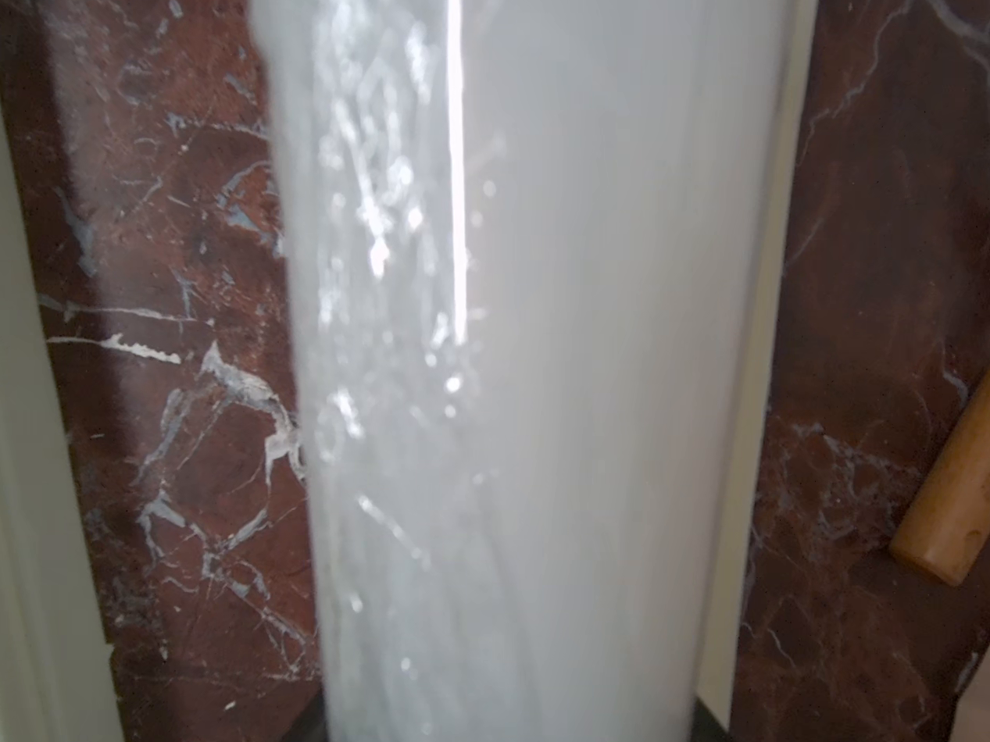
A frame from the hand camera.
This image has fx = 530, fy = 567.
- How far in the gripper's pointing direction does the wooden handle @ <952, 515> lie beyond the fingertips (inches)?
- About 3.3 inches, forward only.
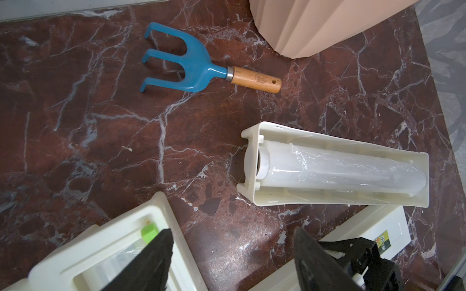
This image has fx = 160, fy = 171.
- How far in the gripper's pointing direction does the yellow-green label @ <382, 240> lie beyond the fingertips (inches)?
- About 4.7 inches, forward only.
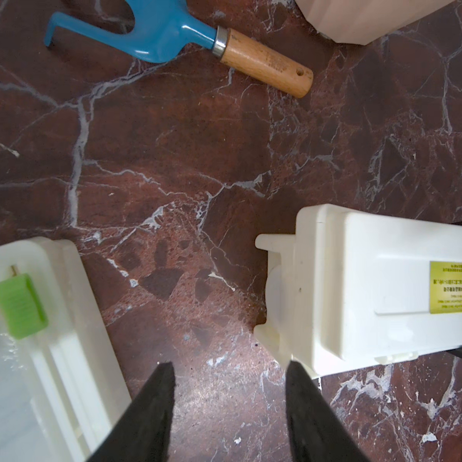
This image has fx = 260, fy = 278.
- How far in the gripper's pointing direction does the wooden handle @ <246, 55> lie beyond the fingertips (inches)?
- About 6.7 inches, forward only.
